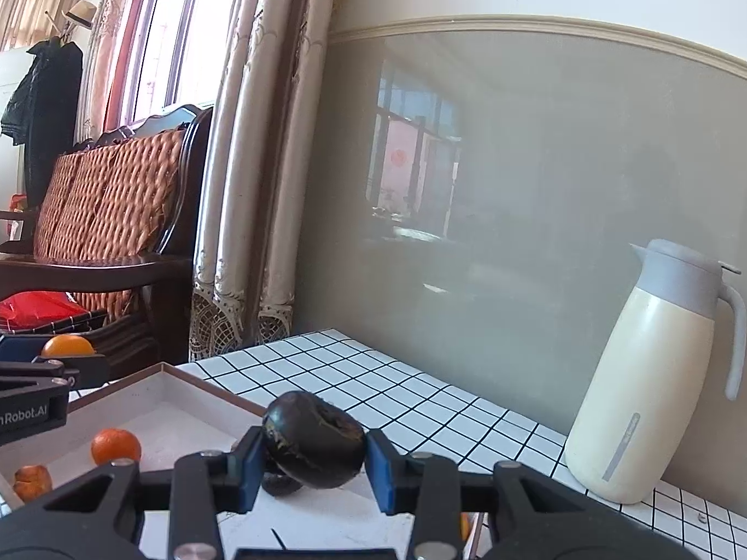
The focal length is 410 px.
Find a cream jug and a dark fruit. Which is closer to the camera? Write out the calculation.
Cream jug: pixel (644, 385), depth: about 29.8 cm
Dark fruit: pixel (314, 447), depth: about 12.5 cm
Depths: 12.5 < 29.8
Answer: dark fruit
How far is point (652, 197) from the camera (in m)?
0.352
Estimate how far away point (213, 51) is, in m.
1.074
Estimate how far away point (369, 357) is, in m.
0.616
